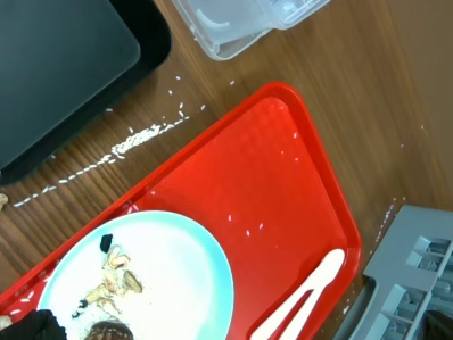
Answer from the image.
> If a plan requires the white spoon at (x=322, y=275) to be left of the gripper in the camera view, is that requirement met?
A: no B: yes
A
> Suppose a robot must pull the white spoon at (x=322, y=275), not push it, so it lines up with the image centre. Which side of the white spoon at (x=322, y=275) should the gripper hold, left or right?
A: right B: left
B
